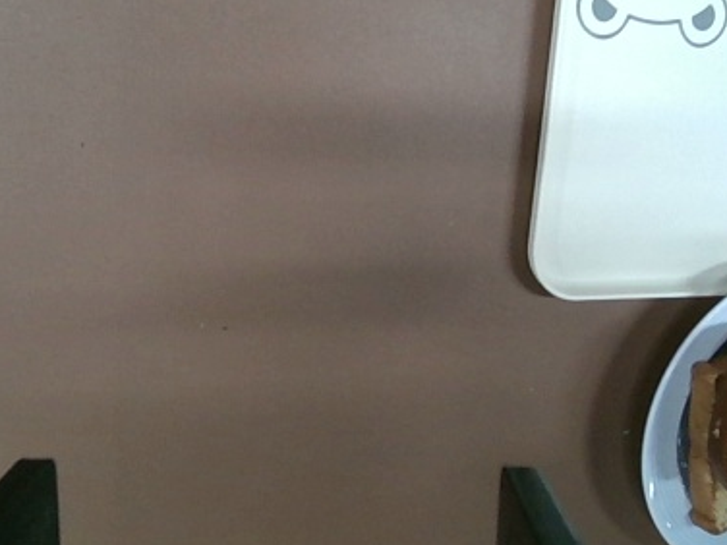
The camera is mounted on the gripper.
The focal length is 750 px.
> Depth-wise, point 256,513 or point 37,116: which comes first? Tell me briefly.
Point 37,116 sits closer.
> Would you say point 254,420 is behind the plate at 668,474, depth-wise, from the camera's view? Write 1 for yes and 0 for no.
0
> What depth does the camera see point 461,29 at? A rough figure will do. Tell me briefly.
Looks like 41 cm.
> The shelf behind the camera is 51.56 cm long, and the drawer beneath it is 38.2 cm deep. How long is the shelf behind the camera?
51.56 cm
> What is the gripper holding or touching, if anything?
Nothing that can be seen.
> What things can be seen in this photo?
A brown surface, a pale tray-like item with a grey line drawing, a round white dish with a brown bread-like item in it, and two dark gripper fingers.
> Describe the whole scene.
A mostly empty brown surface is seen from above, with two dark gripper fingers at the bottom edge. On the right are a pale rounded-corner tray with part of a grey cartoon drawing and, below it, a round white dish holding something brown that looks like bread. Both are cut off by the edge of the photo.
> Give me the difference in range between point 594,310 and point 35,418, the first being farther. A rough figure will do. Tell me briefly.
Roughly 9 cm farther from the camera.
